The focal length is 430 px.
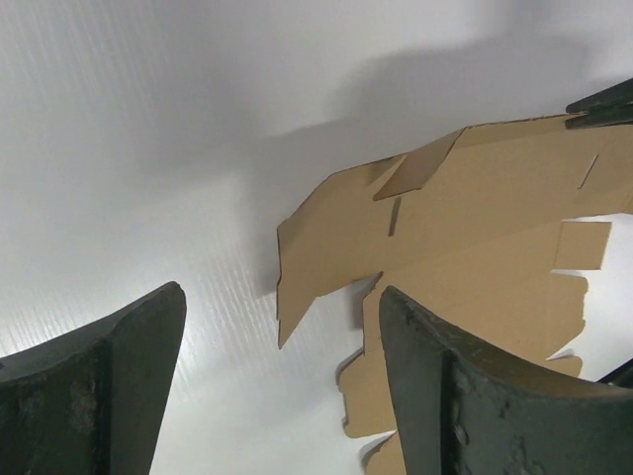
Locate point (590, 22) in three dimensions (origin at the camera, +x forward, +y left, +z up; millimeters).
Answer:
(346, -217, 171)

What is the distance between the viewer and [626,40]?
1.207ft

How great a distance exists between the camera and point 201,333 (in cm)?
25.7

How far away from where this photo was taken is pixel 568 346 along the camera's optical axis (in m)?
0.422

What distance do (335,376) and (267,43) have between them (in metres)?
0.224

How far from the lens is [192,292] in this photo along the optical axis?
0.818ft

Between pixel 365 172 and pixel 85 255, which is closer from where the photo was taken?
pixel 85 255

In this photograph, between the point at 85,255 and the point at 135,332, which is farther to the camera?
the point at 85,255

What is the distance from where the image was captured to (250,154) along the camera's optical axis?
0.816 ft

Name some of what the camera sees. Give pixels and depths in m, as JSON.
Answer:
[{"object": "sheet", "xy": [473, 219], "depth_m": 0.317}]

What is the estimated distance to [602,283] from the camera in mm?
426

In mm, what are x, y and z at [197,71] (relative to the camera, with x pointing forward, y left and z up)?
(227, 64, 89)

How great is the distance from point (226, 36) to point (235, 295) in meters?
0.149

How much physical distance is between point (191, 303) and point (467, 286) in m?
0.215

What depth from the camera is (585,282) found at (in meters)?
0.410

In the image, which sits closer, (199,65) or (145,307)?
(145,307)

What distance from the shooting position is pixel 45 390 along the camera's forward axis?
0.064 m

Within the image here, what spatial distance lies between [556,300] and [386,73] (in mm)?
267
